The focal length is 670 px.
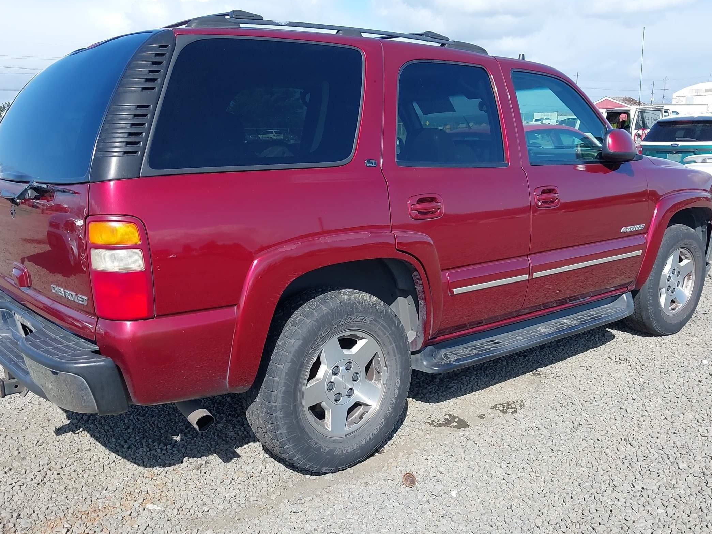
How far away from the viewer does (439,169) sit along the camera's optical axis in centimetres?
347

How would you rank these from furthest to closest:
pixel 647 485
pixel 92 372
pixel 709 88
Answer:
pixel 709 88 > pixel 647 485 > pixel 92 372

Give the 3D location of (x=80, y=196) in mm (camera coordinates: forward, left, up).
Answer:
(2528, 1057, 271)

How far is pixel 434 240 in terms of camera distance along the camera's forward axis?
338cm

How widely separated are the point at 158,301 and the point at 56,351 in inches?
19.9

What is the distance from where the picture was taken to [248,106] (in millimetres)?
2861

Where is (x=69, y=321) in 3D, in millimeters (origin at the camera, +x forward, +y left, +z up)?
(2721, 1189, -225)

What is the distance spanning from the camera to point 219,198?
2.65 m

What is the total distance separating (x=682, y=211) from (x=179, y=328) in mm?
4232

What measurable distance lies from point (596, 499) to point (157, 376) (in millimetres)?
2020

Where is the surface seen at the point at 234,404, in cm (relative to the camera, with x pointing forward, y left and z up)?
(400, 74, -83)

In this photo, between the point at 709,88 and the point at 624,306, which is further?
the point at 709,88

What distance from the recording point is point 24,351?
8.92 ft

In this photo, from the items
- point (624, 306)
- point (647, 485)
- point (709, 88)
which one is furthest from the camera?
point (709, 88)

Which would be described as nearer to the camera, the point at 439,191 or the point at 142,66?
the point at 142,66

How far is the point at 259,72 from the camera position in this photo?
2.93 m

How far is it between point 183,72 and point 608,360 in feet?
11.6

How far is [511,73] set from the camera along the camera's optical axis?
4040 millimetres

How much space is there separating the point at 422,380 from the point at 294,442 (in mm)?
1608

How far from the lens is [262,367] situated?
2982mm

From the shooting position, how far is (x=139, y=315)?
8.28 feet

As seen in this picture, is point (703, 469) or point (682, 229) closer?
point (703, 469)

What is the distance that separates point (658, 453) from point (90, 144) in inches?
121
